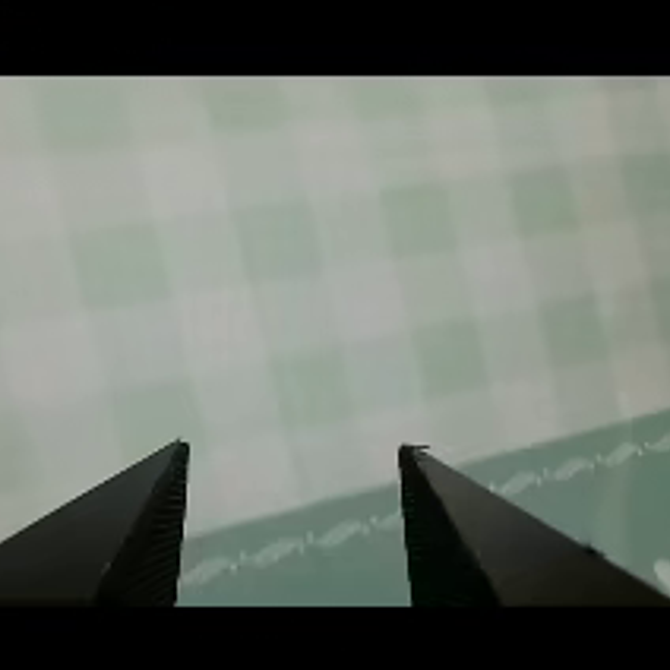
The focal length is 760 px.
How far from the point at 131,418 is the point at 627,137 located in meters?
0.318

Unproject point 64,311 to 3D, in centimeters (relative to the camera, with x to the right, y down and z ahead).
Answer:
(-12.0, -1.1, 33.2)

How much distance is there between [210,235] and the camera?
1.171 ft

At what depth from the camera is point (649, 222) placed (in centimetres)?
44.7

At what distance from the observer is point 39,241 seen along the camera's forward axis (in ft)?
1.083

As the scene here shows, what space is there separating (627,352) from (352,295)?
17.0 cm

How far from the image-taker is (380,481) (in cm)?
38.2

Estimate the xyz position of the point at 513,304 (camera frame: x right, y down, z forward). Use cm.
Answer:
(9.6, -1.6, 41.3)

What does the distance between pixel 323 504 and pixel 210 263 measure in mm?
129

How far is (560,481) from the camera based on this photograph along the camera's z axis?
1.377 feet

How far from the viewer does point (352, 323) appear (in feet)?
1.247

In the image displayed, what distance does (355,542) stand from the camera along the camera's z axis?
0.376m

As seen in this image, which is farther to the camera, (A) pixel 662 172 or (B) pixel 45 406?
(A) pixel 662 172

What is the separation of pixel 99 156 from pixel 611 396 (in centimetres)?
30.1

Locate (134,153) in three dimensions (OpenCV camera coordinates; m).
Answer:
(-0.092, -0.083, 0.346)

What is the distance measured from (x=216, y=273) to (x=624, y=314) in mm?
235

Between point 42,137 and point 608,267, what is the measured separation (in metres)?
0.305

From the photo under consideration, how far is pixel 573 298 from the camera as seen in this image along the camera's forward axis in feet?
1.400

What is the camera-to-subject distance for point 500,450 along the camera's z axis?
407 millimetres
